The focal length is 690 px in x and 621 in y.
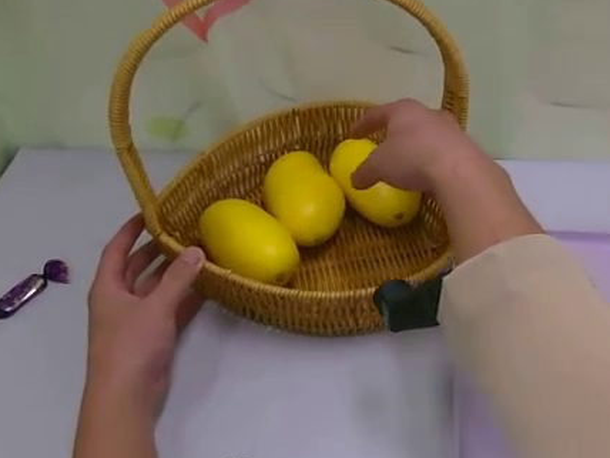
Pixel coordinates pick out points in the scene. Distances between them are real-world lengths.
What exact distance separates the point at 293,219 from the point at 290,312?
0.093 m

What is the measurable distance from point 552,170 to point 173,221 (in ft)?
1.197

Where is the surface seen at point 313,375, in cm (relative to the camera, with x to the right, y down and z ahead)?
(0.7, 12.2, 53.9)

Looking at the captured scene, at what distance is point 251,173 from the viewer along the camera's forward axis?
669mm

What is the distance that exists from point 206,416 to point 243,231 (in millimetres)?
154

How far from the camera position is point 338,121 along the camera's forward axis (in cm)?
67.0

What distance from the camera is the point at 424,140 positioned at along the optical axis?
17.13 inches

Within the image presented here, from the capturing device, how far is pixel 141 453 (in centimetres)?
46.3

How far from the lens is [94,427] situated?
0.457m

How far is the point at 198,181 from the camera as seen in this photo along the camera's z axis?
2.053 feet

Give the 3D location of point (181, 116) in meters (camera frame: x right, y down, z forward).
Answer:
(-0.123, -0.124, 0.695)

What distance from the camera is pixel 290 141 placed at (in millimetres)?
677

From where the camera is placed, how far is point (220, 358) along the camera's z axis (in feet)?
1.828

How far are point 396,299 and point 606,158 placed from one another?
1.245 feet

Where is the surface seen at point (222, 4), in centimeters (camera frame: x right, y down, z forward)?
(-7.3, -21.9, 60.1)

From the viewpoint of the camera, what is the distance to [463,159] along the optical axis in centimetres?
40.7
